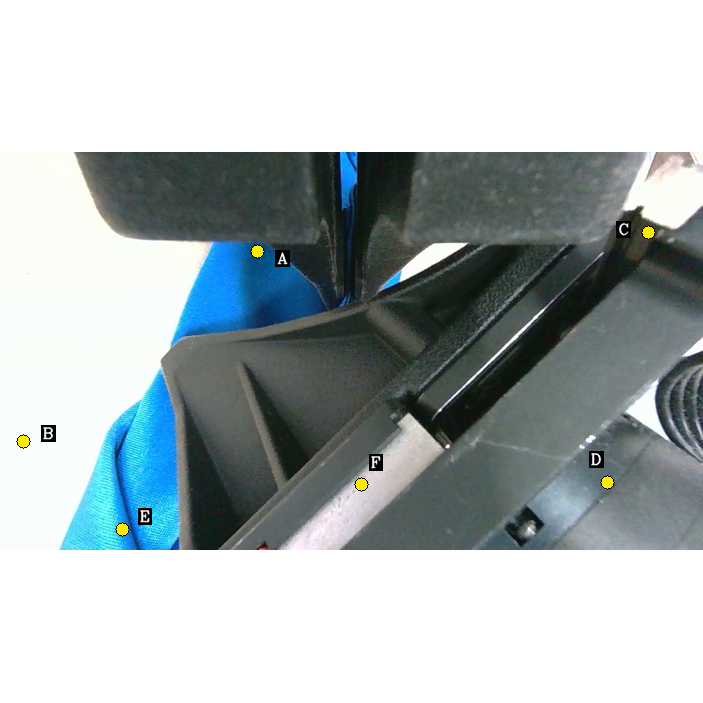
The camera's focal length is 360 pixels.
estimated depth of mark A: 14 centimeters
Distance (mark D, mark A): 12 centimeters
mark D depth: 5 centimeters
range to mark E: 10 centimeters
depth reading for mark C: 5 centimeters
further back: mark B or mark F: mark B
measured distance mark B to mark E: 4 centimeters
